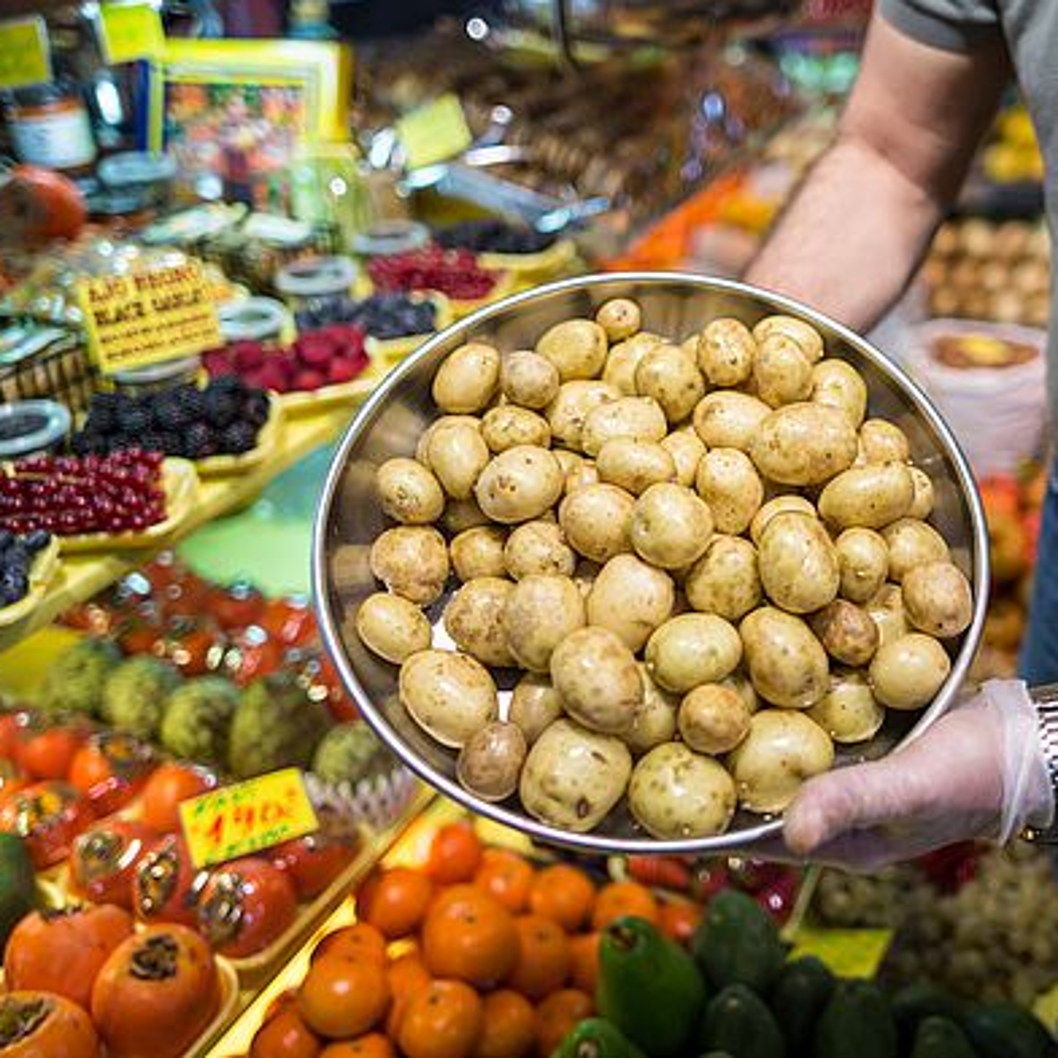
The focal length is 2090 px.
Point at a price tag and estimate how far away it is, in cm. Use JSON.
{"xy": [149, 317], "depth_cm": 133.3}
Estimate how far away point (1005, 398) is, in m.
1.804
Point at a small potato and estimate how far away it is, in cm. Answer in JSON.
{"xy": [573, 775], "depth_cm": 87.0}
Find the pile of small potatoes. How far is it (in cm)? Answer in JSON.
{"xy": [659, 570], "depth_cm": 92.2}
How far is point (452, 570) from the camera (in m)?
0.972
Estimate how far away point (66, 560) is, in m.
1.138
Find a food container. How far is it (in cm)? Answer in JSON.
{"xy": [514, 333], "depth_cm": 102.4}
